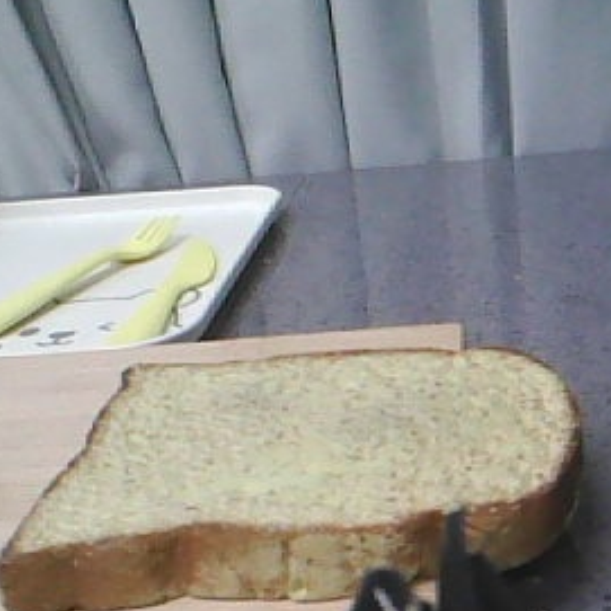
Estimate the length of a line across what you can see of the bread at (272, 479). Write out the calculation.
Physical size ≈ 14.0 cm
Opposite edges: (42, 496), (582, 457)
Size in the image = √((582 - 42)² + (496 - 457)²) = 541 px
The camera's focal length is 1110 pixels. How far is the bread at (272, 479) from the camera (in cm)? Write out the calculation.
Distance from the camera = focal length × physical size / size in the image = 1110 × 14.0 / 541 = 28.7 cm
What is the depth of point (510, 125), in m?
0.769
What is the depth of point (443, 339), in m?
0.411
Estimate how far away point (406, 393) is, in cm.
32.7
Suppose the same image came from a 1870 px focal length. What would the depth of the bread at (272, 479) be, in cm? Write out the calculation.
Distance from the camera = focal length × physical size / size in the image = 1870 × 14.0 / 541 = 48.4 cm
